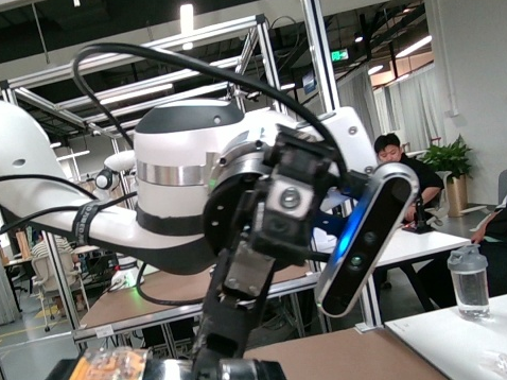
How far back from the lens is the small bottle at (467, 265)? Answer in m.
About 1.122 metres from the camera.
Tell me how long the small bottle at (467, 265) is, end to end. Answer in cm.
My estimate is 20.4 centimetres.
